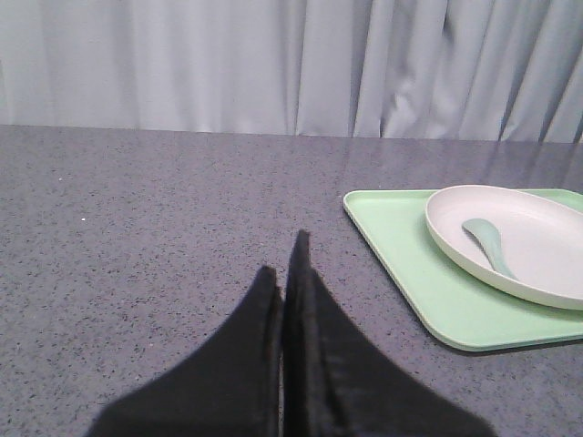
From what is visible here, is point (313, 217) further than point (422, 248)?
Yes

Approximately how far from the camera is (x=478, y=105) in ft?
2.805

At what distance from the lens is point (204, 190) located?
1.855ft

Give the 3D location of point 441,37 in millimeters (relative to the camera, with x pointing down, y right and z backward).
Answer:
(-275, 256, -772)

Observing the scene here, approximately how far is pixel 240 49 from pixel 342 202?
0.314 meters

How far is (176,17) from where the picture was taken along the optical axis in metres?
0.662

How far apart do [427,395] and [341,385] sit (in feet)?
0.041

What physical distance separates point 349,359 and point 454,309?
36.9 cm

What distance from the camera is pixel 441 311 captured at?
0.404m

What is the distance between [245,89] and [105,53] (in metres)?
0.214

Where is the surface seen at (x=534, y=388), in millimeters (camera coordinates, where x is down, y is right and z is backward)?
(145, 184, -342)

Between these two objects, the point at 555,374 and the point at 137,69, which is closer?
the point at 555,374

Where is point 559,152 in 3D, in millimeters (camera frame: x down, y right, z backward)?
(-88, 515, -867)

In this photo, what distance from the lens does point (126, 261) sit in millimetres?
421

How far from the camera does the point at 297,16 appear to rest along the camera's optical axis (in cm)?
69.9

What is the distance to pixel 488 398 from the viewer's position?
0.329 m

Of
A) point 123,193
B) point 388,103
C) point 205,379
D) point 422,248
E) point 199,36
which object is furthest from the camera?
point 388,103

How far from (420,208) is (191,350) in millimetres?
357

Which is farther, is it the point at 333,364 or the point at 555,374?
the point at 555,374

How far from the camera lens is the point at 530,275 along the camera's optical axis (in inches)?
18.39

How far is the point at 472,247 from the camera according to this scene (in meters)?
0.498

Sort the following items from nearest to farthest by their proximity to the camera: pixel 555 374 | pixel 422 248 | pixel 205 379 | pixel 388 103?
pixel 205 379, pixel 555 374, pixel 422 248, pixel 388 103

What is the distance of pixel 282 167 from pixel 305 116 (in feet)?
0.523
